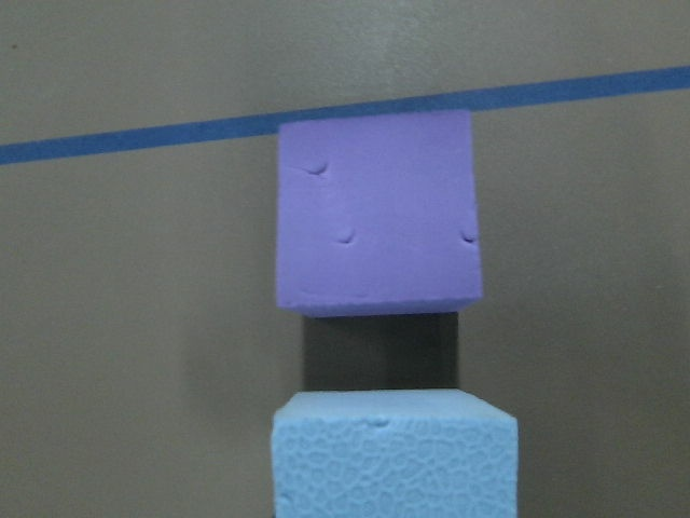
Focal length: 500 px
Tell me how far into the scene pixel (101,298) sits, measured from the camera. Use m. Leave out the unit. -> 0.214
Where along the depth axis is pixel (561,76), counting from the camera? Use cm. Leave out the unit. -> 21.1
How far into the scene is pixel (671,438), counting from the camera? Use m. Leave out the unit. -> 0.183
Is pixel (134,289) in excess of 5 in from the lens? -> yep
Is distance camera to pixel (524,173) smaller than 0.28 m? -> yep
